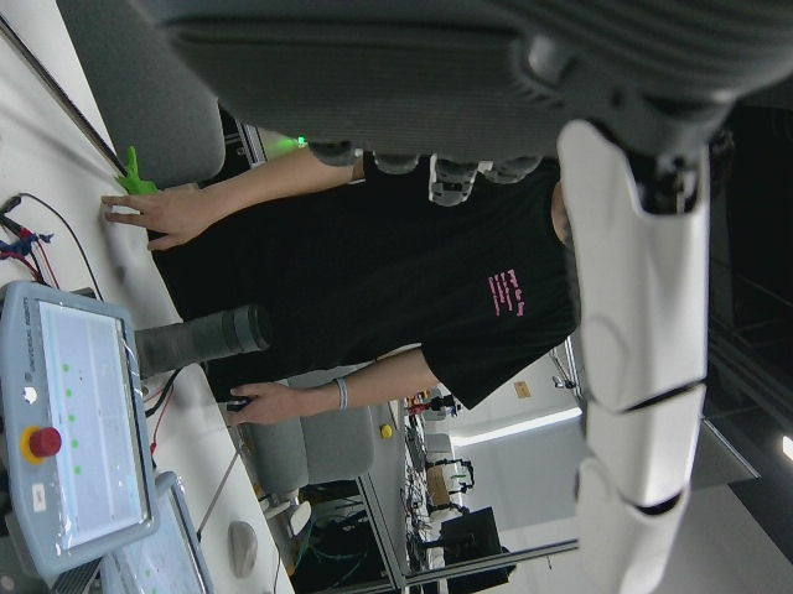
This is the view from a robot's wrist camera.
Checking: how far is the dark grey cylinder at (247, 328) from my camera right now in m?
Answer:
Roughly 0.897 m.
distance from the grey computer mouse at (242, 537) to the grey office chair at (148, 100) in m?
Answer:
Roughly 0.962 m.
